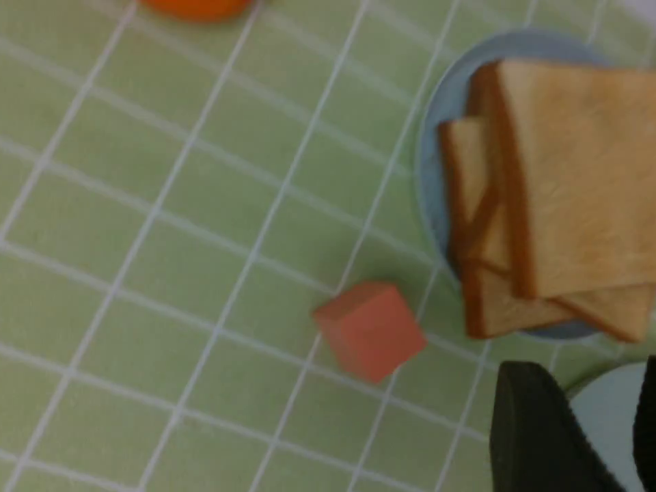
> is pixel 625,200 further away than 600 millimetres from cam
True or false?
false
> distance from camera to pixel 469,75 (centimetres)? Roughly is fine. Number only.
32
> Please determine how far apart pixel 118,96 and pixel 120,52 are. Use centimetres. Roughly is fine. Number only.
2
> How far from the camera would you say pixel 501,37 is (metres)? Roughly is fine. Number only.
0.33
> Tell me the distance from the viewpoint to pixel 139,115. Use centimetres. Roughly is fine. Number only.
27
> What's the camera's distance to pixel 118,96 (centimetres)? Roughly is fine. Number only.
27
